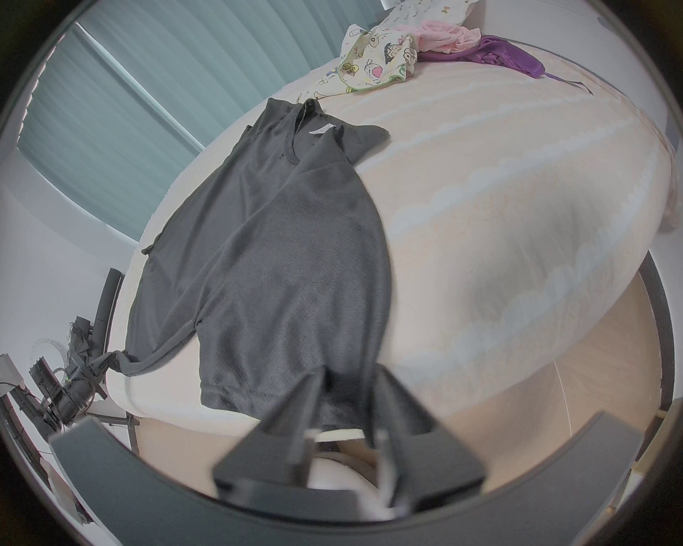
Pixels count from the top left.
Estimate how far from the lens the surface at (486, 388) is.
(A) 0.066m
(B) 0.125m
A
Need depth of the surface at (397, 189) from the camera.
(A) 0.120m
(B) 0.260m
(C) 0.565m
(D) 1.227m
A
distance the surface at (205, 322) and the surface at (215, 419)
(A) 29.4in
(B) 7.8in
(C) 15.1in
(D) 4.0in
D
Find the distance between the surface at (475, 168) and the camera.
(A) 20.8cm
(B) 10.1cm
B
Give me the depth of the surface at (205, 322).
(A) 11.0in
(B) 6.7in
B
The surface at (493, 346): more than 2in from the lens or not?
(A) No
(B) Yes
B
